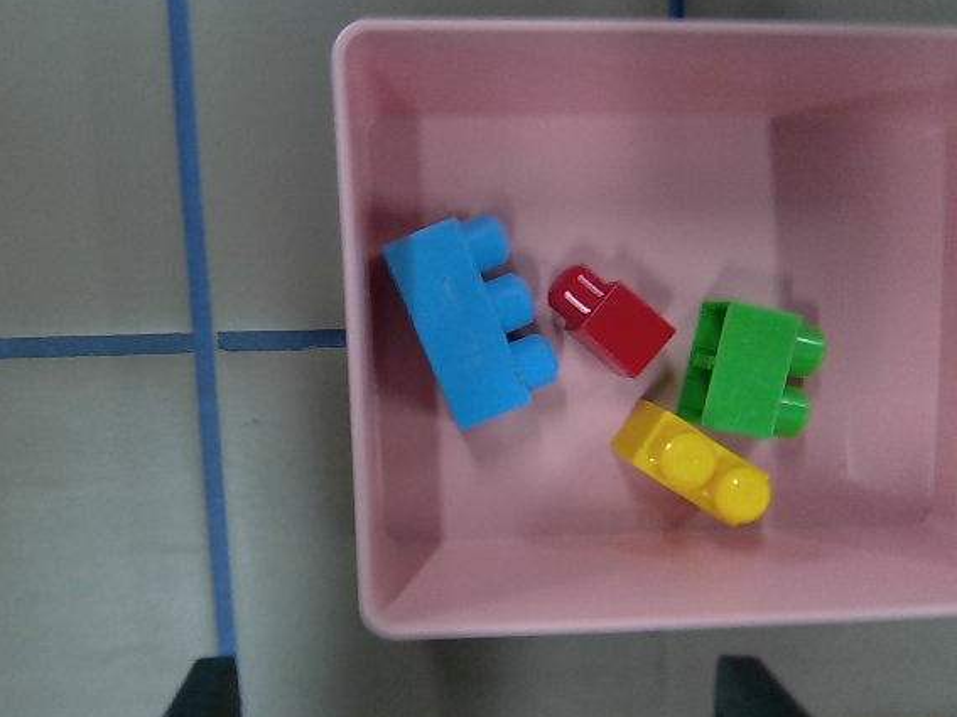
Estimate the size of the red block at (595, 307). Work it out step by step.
Real span ~ 5.8 cm
Edges: (559, 276), (654, 357)
Span in pixels = sqrt((654 - 559)**2 + (357 - 276)**2) = 125 px
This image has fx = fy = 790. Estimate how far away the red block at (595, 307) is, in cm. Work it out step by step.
Depth = focal length * real span / span in pixels = 790 * 5.8 / 125 = 36.7 cm
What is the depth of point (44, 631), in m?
0.416
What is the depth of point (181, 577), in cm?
41.5
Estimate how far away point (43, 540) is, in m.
0.407
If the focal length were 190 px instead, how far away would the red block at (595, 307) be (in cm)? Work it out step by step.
Depth = focal length * real span / span in pixels = 190 * 5.8 / 125 = 8.8 cm
